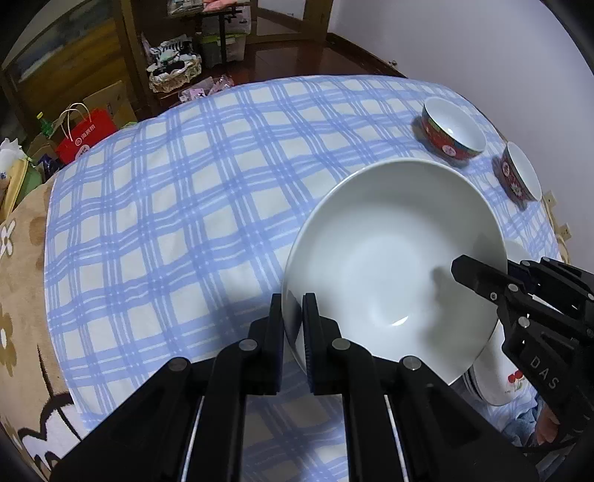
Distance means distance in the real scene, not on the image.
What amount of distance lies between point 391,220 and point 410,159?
0.05 meters

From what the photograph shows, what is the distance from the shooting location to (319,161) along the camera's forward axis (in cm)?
22.6

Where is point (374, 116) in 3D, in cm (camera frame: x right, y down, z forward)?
(11.4, -17.7, 27.4)

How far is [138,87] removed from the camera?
73.4cm

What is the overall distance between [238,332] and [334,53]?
2038 millimetres

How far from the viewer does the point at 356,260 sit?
14.5cm

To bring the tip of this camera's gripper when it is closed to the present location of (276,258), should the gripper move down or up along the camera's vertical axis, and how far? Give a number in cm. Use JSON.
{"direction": "up", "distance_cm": 2.1}

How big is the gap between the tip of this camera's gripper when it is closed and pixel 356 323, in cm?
4.9

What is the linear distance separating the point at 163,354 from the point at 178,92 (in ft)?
3.48

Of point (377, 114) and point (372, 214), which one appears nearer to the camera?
point (372, 214)

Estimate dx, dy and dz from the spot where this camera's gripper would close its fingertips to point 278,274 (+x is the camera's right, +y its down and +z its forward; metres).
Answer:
(-0.012, -0.009, 0.051)

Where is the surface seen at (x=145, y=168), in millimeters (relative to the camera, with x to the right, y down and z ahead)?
(-169, -83, 212)

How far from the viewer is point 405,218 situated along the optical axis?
0.450ft

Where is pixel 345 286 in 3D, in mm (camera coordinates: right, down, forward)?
(33, 29, 145)

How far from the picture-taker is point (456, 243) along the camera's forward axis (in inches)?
4.96

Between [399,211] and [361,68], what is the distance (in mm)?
1806

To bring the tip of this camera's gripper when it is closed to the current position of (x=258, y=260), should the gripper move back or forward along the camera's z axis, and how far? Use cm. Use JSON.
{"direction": "forward", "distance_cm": 5.5}

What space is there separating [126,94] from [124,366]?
41.67 inches

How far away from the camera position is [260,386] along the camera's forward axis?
64 millimetres

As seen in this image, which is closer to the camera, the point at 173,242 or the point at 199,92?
the point at 173,242

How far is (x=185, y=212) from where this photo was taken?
200 millimetres

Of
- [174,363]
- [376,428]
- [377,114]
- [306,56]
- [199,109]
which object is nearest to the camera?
[376,428]

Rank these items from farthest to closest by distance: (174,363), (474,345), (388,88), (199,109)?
(388,88)
(199,109)
(474,345)
(174,363)

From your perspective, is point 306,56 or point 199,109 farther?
point 306,56

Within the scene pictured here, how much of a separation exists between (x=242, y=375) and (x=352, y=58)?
2082 mm

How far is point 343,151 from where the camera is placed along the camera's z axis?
237 millimetres

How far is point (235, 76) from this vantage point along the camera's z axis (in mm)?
979
